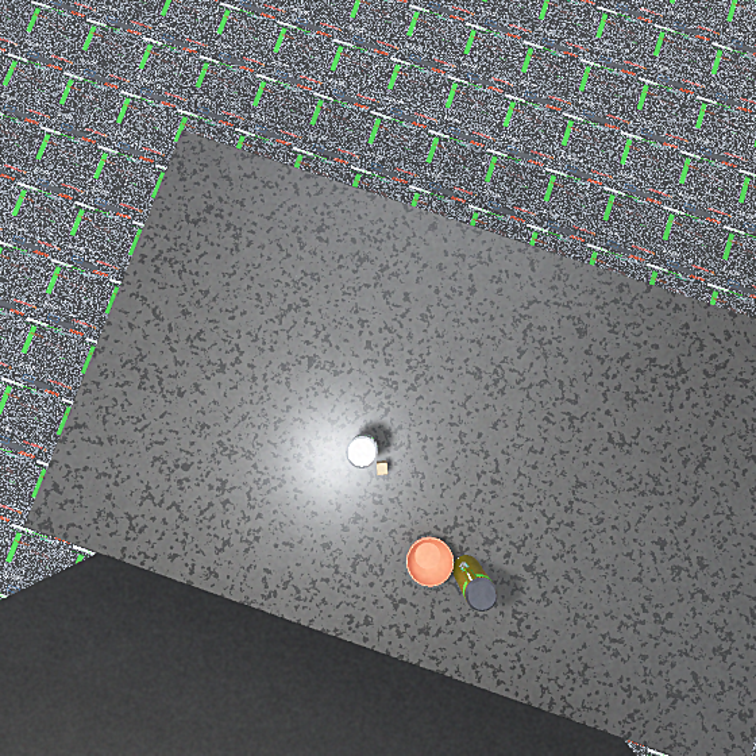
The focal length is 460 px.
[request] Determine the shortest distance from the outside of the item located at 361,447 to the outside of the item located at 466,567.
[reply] 247 millimetres.
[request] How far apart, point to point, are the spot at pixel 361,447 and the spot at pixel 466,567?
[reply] 288 millimetres.
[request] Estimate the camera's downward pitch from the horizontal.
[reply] 85 degrees.
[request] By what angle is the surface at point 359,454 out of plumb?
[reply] 90 degrees.
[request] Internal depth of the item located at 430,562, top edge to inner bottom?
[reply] 38 millimetres.
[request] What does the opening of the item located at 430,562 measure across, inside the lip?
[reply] 82 millimetres.
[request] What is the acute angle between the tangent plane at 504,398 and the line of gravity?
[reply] 90 degrees.
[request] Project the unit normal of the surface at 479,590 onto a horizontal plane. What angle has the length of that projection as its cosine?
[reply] 89 degrees.
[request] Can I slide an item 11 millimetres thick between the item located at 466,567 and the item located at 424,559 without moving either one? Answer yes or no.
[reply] No.
